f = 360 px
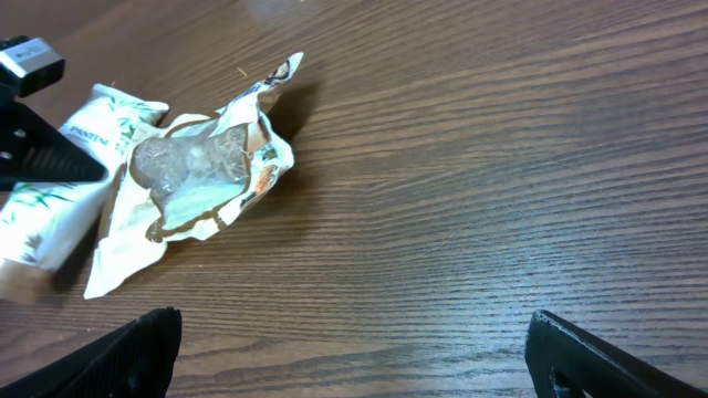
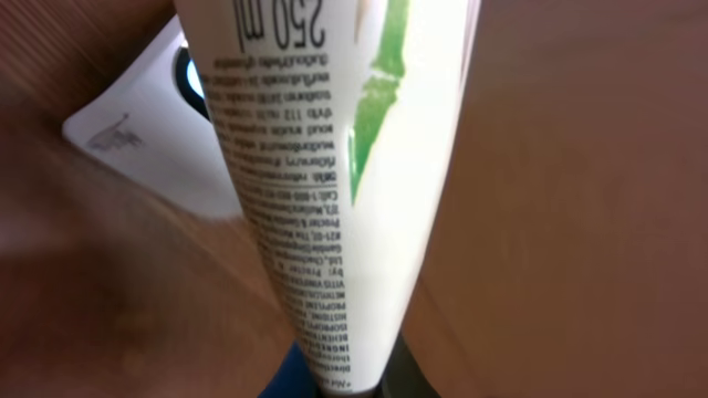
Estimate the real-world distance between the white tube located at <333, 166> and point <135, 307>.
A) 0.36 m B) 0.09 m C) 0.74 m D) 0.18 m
D
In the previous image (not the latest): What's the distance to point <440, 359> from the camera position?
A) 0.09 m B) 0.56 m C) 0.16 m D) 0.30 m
C
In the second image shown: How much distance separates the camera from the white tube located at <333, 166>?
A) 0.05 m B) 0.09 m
A
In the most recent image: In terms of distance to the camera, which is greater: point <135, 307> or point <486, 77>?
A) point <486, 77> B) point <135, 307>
A
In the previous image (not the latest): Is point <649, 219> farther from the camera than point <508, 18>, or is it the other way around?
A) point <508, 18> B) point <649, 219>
A
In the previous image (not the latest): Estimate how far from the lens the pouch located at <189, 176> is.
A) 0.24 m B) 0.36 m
A
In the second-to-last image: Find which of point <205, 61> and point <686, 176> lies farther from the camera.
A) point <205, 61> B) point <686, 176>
A
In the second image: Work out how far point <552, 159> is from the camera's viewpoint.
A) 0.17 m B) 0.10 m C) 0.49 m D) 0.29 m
D
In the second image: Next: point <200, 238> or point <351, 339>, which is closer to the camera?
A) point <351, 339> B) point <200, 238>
A
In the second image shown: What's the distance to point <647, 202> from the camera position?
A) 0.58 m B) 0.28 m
B
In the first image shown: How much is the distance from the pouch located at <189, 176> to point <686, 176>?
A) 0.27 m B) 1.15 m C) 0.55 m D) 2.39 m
A
